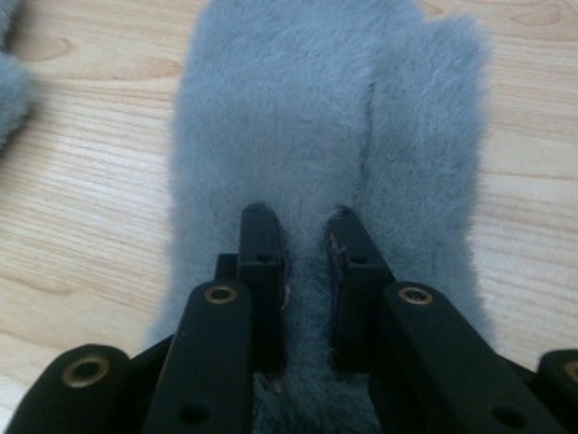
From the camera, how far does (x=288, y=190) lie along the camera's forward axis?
112 millimetres

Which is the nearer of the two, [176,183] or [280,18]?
[176,183]

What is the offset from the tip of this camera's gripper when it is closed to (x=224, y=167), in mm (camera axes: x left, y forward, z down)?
(19, 7, -22)

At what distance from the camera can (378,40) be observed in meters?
0.142

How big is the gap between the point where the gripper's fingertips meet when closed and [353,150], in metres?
0.034

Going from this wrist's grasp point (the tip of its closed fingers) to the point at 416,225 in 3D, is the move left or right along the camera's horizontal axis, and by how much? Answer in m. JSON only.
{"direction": "right", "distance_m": 0.036}

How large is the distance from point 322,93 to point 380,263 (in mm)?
72

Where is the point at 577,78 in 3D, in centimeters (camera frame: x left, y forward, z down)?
(-11.3, 16.4, -5.5)

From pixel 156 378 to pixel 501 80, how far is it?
166 millimetres

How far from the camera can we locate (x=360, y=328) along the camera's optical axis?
0.080 meters

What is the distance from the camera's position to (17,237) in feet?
0.414

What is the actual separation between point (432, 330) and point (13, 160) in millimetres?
151

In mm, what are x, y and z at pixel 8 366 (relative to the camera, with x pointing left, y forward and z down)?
(84, 111, 45)

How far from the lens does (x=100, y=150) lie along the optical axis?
141mm

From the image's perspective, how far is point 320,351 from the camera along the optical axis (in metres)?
0.091

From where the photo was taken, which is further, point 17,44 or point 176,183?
point 17,44

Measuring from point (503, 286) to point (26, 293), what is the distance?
0.152 m

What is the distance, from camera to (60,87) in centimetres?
15.2

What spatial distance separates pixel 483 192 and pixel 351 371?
84 mm

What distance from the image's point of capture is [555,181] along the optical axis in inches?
5.70

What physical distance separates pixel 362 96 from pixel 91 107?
103 mm

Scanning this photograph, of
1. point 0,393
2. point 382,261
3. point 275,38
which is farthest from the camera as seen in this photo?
point 275,38

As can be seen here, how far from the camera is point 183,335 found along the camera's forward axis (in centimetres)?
5.9

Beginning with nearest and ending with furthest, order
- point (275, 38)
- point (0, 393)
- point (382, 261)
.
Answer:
point (382, 261) < point (0, 393) < point (275, 38)

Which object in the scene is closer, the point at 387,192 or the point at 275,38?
the point at 387,192

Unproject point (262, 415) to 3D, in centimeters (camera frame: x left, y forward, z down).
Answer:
(0.6, 8.7, 4.4)

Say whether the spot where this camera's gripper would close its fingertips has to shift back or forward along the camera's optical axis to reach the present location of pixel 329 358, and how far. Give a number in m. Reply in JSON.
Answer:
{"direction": "back", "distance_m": 0.022}
